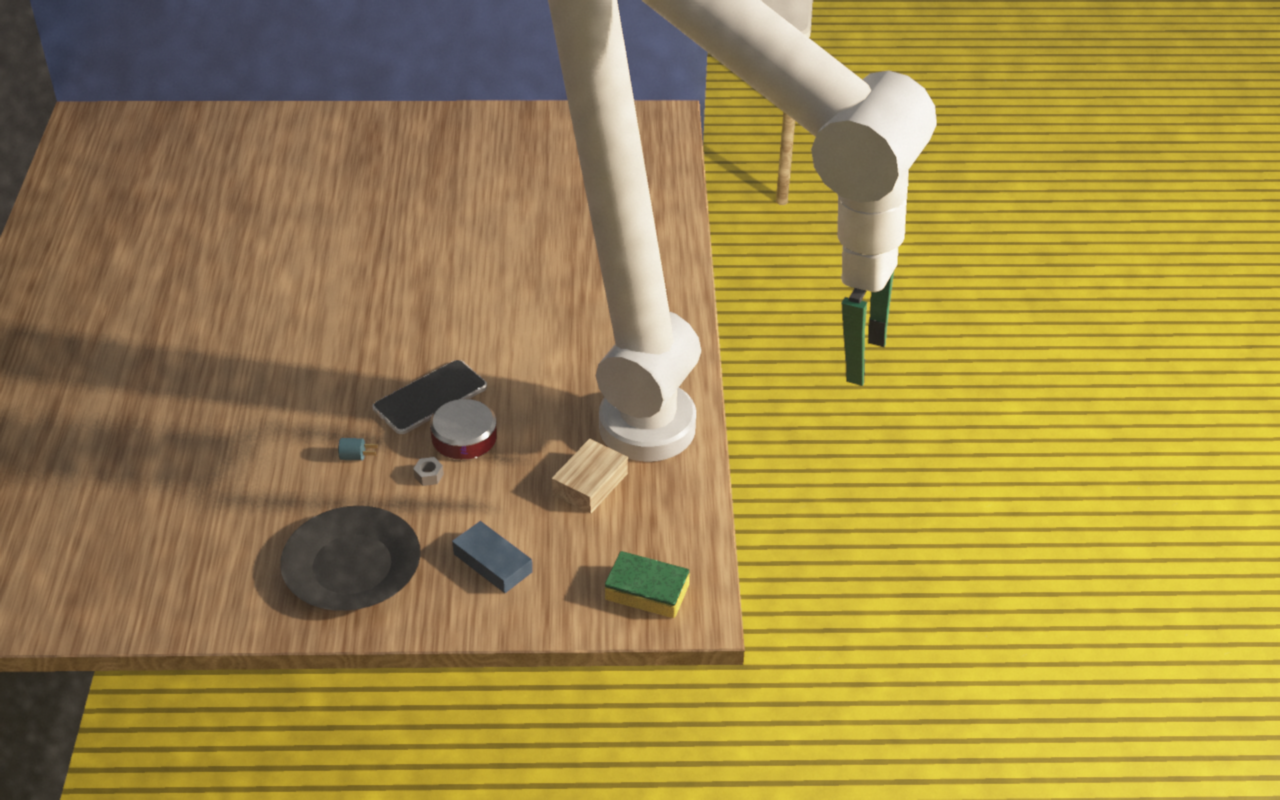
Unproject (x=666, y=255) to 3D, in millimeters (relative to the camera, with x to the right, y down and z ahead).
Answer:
(39, -212, 2453)

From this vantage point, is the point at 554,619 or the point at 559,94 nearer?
the point at 554,619

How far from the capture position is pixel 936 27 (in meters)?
4.497

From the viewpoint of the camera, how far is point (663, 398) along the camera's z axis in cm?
205.7

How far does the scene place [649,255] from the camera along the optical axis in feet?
6.486

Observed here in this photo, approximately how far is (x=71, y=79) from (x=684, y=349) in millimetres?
1236

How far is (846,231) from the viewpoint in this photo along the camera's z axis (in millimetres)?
1778

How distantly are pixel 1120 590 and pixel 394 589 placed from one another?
5.308 feet

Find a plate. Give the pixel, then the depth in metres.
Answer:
(350, 558), 2.015 metres

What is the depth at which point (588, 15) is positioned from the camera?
69.82 inches

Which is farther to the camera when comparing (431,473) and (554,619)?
(431,473)

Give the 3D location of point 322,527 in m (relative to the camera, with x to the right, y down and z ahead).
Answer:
(-0.388, 0.156, 2.040)

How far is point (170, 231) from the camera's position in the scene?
8.137ft

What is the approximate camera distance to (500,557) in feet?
6.537

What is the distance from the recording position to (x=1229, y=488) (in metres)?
3.264

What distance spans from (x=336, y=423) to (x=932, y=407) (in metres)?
1.584

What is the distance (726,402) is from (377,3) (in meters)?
1.180

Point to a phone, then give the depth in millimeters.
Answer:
(428, 396), 2217 millimeters

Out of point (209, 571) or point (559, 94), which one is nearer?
point (209, 571)
